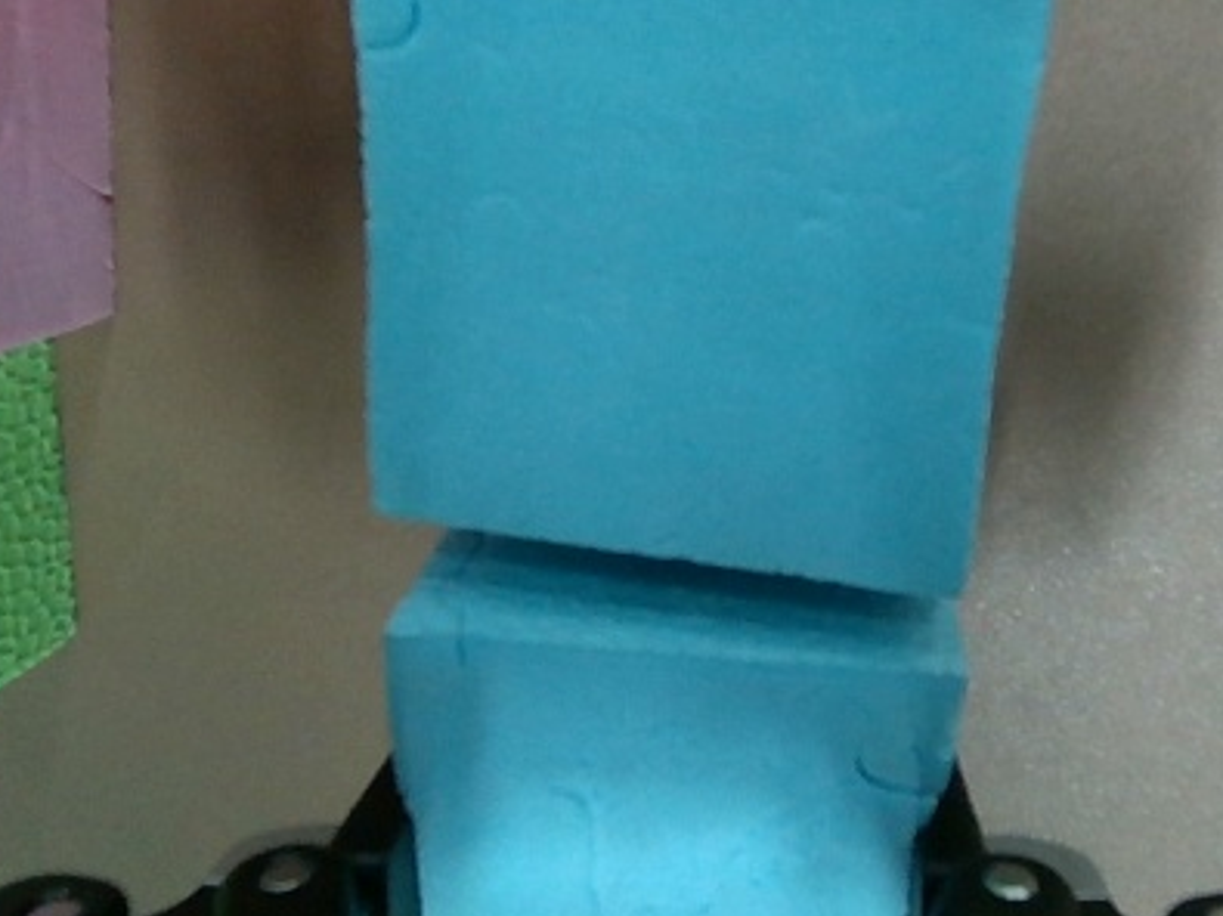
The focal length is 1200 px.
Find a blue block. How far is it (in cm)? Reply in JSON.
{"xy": [695, 165], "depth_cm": 10.4}
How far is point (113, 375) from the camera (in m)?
0.19
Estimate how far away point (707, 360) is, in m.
0.11
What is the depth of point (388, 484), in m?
0.12
